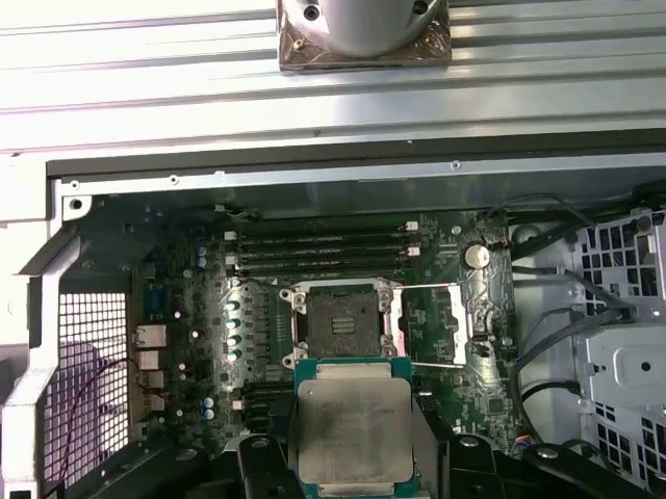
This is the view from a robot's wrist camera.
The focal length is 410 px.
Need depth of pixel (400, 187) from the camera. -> Roughly 0.267 metres.
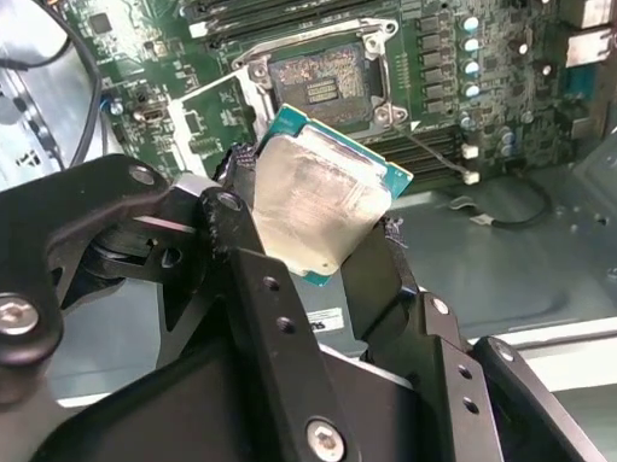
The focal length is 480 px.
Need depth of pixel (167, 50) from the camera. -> Roughly 0.290 metres.
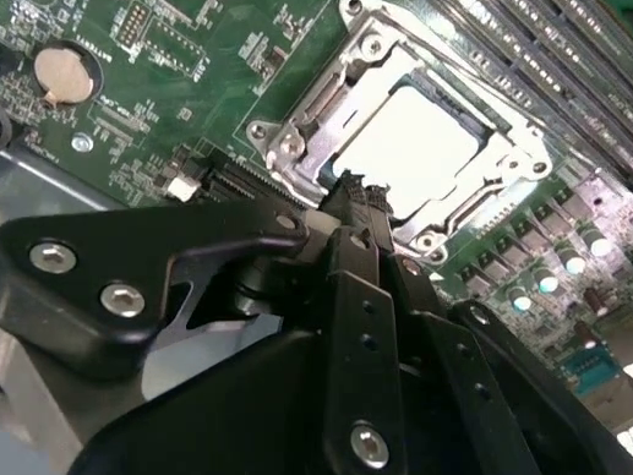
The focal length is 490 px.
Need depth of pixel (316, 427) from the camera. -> Roughly 0.065 metres.
